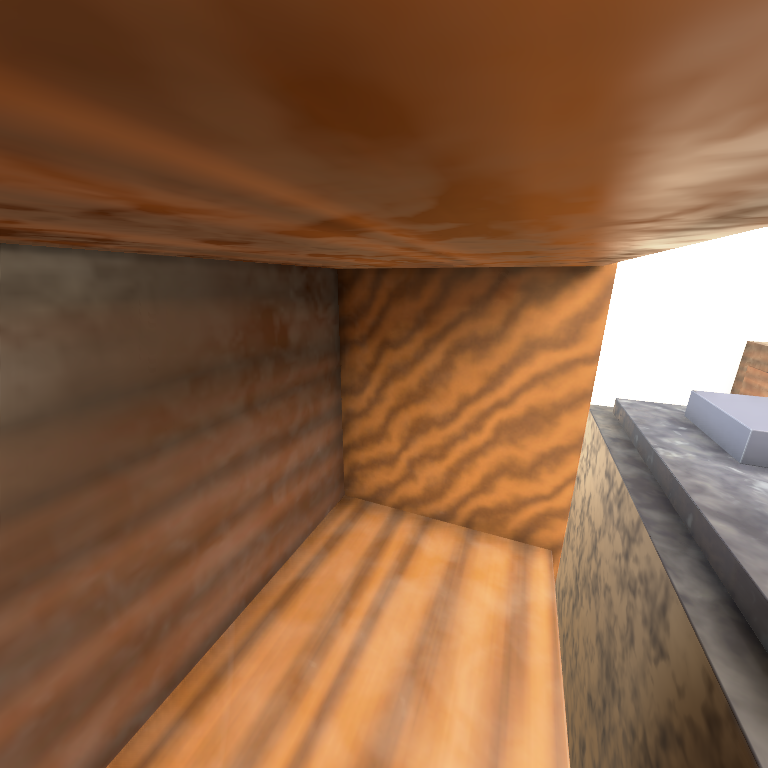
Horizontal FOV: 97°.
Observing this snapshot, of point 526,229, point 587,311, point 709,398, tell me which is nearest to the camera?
point 526,229

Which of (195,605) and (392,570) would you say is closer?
(195,605)

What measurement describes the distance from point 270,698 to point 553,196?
36.2 cm

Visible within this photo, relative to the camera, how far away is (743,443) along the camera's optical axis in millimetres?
534

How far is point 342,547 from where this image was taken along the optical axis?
1.343 feet

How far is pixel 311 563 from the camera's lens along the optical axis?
386 mm

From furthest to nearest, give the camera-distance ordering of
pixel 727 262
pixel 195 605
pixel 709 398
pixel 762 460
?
pixel 727 262 → pixel 709 398 → pixel 762 460 → pixel 195 605

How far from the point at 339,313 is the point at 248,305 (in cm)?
15.5

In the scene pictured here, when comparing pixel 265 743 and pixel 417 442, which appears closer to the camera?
pixel 265 743

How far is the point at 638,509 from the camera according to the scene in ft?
1.607

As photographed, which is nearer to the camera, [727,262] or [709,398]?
[709,398]

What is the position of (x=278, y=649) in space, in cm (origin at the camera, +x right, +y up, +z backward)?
(-9.3, -23.3, -29.5)

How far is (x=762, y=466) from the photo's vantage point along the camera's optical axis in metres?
0.527

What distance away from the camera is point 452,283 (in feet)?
1.210

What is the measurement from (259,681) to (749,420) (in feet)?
2.554

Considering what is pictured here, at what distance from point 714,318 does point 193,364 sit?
2.136 meters

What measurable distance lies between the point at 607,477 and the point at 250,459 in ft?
2.169

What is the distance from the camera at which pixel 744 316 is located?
1512 millimetres

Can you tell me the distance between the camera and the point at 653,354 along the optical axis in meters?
1.678

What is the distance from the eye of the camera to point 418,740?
237 mm

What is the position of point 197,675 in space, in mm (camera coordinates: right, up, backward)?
(-153, -239, -275)

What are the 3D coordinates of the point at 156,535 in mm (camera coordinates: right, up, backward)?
(-160, -107, -237)

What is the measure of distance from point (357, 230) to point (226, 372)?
0.695 ft
